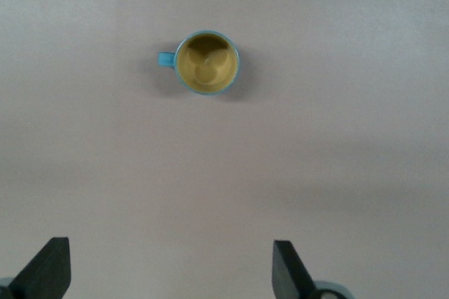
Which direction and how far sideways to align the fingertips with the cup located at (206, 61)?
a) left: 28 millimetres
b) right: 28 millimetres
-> b
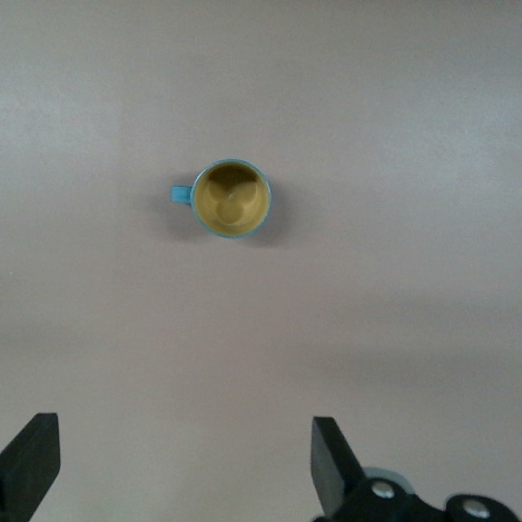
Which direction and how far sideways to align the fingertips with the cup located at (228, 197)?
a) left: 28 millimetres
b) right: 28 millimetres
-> b
